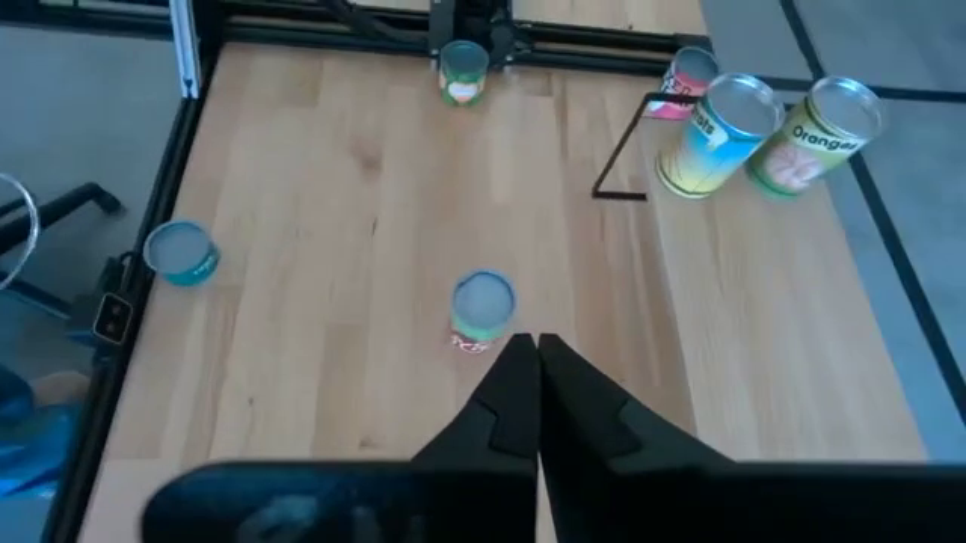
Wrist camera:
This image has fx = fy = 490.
Operator: Would a rightward swipe starting at the green can at pixel column 833, row 122, as seen by the camera, head toward the green-labelled can at pixel column 464, row 58?
Robot: No.
Operator: Seen from the camera, does reaching the green can at pixel column 833, row 122 from its left put the hand between the green-labelled can at pixel column 464, row 58 and the green can at pixel column 833, row 122?
Robot: Yes.
